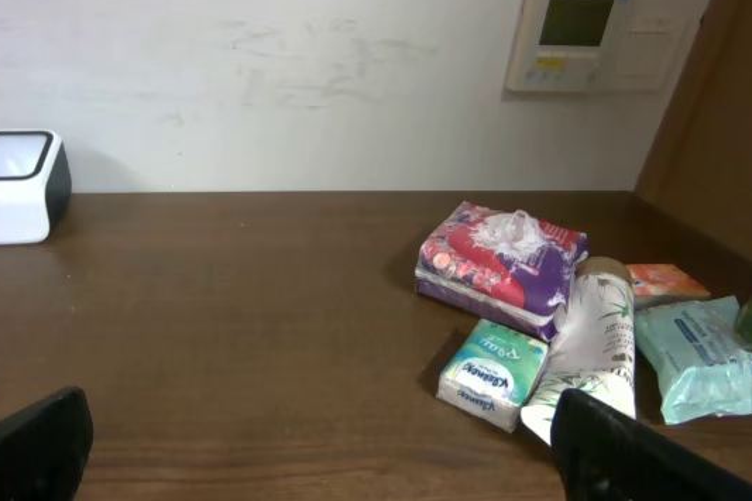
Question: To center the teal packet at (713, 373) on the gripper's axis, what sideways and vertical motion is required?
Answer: Right by 0.27 m and down by 0.13 m

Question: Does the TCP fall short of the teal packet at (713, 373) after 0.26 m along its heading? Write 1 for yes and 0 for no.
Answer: 0

